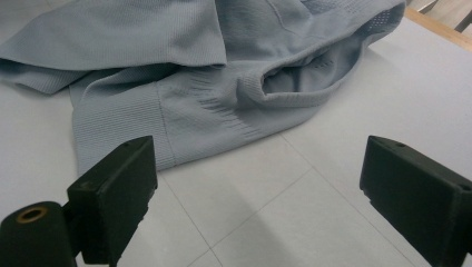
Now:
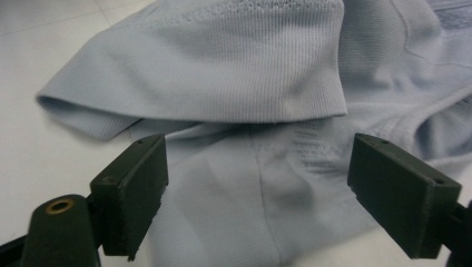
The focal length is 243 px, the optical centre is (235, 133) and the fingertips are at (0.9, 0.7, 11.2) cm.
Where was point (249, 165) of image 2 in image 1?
[152, 97]
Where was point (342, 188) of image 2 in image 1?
[228, 118]
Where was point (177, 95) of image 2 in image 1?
[100, 51]
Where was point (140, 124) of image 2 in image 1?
[78, 83]
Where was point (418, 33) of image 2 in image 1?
[288, 15]
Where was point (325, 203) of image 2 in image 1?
[213, 127]
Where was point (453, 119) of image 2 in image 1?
[317, 76]
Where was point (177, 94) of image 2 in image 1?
[100, 50]
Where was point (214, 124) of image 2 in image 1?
[128, 71]
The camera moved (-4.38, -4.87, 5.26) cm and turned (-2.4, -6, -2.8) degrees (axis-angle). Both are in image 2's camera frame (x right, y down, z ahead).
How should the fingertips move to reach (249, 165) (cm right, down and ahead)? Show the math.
Match in image 1: (152, 97)
Lens distortion: small
With the camera's turn undone = (152, 97) rotated by (2.4, 6, 2.8) degrees = (181, 84)
Disparity in y = 84 - 165 = -81 px
Pixels from centre = 84 - 133 = -49 px
Depth = (focal length * move down - pixels from centre * move ahead) / disparity = (243 * (-4.87) - (-49) * 5.26) / (-81) = (-1183.41 - (-257.74)) / (-81) = -925.67 / (-81) = 11.4 cm
Right of the camera = (x - centre x) * depth / focal length = (249 - 235) * 11.4 / 243 = 0.7 cm
Down from the camera = (y - centre y) * depth / focal length = (165 - 133) * 11.4 / 243 = 1.5 cm
Offset = (right, down, depth) - fingertips = (0.7, 1.5, 11.4) - (0.9, 0.7, 11.2) = (-0.2, 0.8, 0.2) cm
Between the fingers? yes
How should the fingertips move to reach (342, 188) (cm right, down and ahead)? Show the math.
Match in image 1: (228, 118)
Lens distortion: small
With the camera's turn undone = (228, 118) rotated by (2.4, 6, 2.8) degrees = (254, 108)
Disparity in x = 254 - 342 = -88 px
Pixels from centre = 254 - 235 = 19 px
Depth = (focal length * move right - pixels from centre * move ahead) / disparity = (243 * (-4.38) - 19 * 5.26) / (-88) = (-1064.34 - 99.94) / (-88) = -1164.28 / (-88) = 13.2 cm
Right of the camera = (x - centre x) * depth / focal length = (342 - 235) * 13.2 / 243 = 5.8 cm
Down from the camera = (y - centre y) * depth / focal length = (188 - 133) * 13.2 / 243 = 3.0 cm
Offset = (right, down, depth) - fingertips = (5.8, 3.0, 13.2) - (0.9, 0.7, 11.2) = (4.9, 2.3, 2.0) cm
Between the fingers? no
